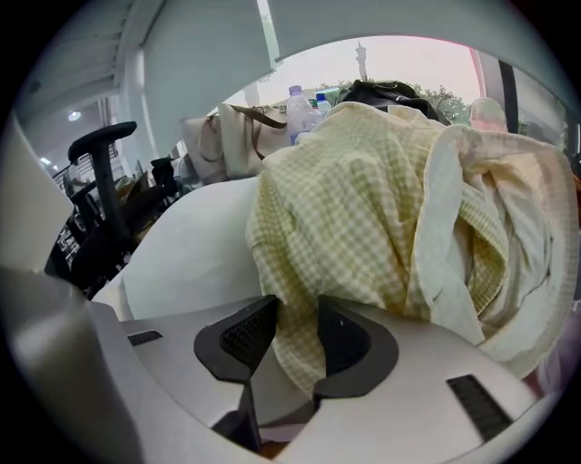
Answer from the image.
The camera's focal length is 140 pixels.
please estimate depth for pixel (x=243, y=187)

about 6.4 inches

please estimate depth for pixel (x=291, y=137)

about 11.2 inches

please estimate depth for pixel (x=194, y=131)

about 12.0 inches

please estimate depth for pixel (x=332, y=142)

about 4.3 inches

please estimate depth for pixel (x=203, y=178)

about 15.5 inches

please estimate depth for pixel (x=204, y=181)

about 15.9 inches

